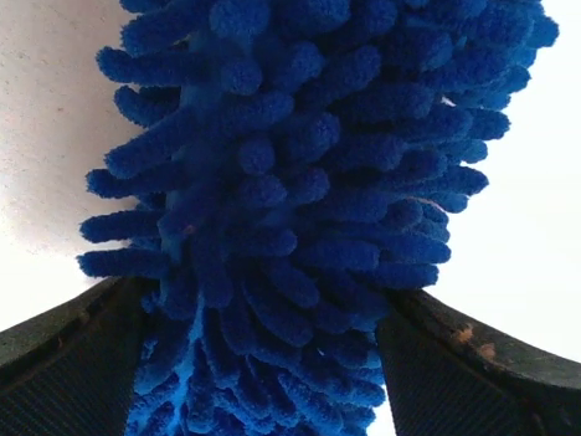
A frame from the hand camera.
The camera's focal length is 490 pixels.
(1) depth from camera for the duster seen at x=306, y=102
Use mm. Answer in JSON.
Solution: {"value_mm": 96}
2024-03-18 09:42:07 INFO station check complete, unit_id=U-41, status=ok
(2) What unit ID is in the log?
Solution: The unit ID in the log is U-41.
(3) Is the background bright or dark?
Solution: Bright, nearly white
(4) Camera distance of the spot at x=488, y=25? Use mm. Answer in JSON.
Solution: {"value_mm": 90}
(5) Which one is closer to the lens, the spot at x=255, y=403 or the spot at x=358, y=153, in this image? Answer in JSON.
Solution: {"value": "spot at x=358, y=153"}
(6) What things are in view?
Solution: A fuzzy blue microfiber item, two dark gripper fingers, a pale surface
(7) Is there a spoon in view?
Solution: No
(8) Could you check if the spot at x=207, y=47 is closer to the camera than 50mm? Answer in JSON.
Solution: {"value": false}
